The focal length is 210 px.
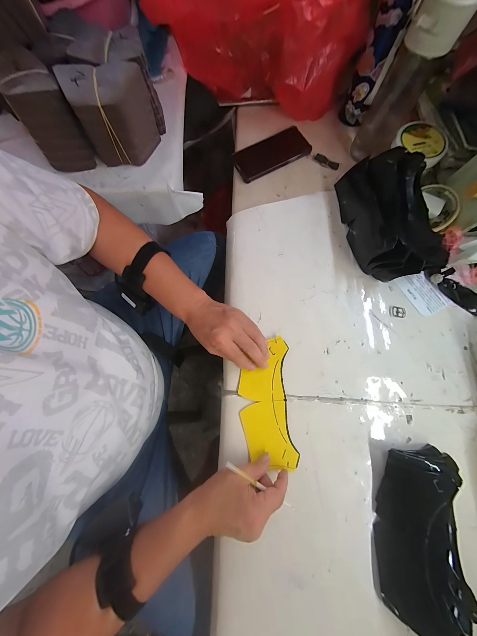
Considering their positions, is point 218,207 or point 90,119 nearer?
point 90,119

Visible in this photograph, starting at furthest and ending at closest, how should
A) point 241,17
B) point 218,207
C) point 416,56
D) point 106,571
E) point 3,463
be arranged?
point 218,207, point 241,17, point 416,56, point 106,571, point 3,463

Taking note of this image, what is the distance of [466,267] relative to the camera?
1.297 ft

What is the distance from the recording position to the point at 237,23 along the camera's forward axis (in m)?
0.427

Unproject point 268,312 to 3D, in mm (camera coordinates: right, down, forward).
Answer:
(57, -10, 399)

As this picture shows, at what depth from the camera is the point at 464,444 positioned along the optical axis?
34.6 centimetres

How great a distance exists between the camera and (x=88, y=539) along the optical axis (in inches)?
10.99

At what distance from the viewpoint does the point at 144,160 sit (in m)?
0.459

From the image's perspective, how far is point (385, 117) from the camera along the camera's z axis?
430 millimetres

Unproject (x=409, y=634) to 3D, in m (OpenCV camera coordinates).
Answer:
(0.233, 0.431, 0.291)

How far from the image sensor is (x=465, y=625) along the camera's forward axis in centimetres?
27.5

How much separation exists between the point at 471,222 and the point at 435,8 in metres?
0.303

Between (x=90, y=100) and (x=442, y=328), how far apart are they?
711 millimetres

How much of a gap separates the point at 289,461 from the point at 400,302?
1.129 ft

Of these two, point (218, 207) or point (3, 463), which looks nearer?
point (3, 463)

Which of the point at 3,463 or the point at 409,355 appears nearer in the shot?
the point at 3,463

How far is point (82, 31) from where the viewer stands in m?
0.428

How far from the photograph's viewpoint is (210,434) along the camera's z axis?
984 mm

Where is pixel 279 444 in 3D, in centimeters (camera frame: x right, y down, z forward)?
(6.7, 20.4, 34.7)

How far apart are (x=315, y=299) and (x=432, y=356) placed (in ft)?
0.736

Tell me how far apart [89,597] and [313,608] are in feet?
0.969

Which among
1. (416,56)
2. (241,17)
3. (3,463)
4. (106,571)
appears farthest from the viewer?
(241,17)

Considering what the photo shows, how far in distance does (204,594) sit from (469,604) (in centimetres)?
41.6
